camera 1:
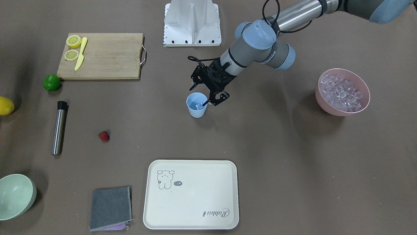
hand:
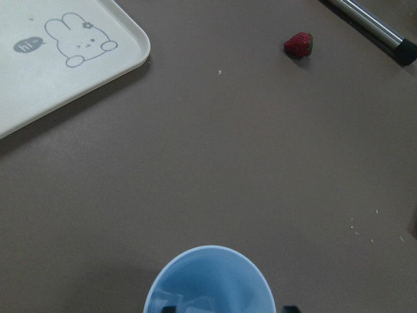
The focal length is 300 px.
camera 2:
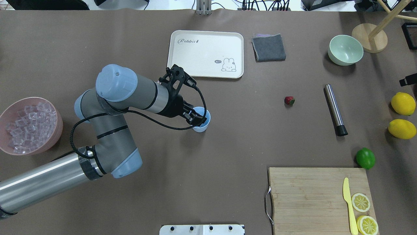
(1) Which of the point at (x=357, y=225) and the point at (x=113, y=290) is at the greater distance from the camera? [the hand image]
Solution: the point at (x=357, y=225)
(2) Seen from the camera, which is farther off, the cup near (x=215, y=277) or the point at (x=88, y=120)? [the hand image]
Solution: the point at (x=88, y=120)
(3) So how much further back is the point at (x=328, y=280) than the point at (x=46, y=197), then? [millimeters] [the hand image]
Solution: 46 mm
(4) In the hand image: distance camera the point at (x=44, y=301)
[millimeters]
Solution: 212 mm
